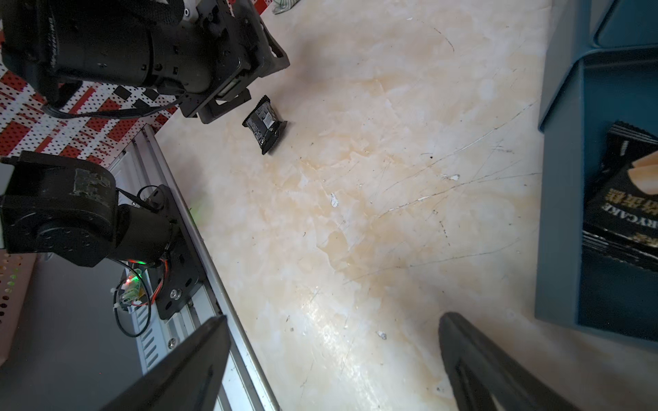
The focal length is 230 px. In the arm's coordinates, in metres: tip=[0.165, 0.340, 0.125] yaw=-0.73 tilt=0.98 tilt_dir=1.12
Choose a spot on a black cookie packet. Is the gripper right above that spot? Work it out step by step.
Black cookie packet: at (264, 123)
Where the gripper would land: (384, 330)
Error right in the image ≈ -0.135 m
Error up in the image ≈ 0.232 m
Image right, in the arm's axes = (cos(yaw), sin(yaw)) = (cos(-0.73), sin(-0.73)) = (0.745, -0.667)
Image up, in the arm's axes = (-sin(yaw), cos(yaw)) = (0.667, 0.745)
Move = error right · image right + error up · image up = -0.135 · (0.745, -0.667) + 0.232 · (0.667, 0.745) = (0.054, 0.263) m
Goal = tip + move = (0.165, 0.340) + (0.054, 0.263) = (0.219, 0.603) m
Length of the move = √(0.054² + 0.263²) = 0.268 m
Lined up (within 0.02 m)? 0.268 ≥ 0.02, so no
